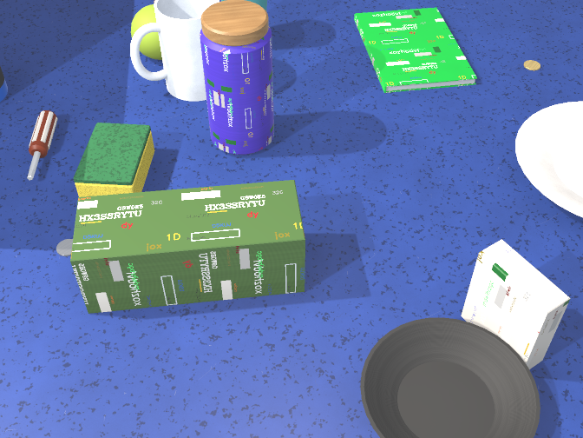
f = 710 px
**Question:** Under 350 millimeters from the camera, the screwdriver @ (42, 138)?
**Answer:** no

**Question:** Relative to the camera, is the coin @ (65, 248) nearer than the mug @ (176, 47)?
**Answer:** yes

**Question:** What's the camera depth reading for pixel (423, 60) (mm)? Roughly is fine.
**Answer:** 896 millimeters

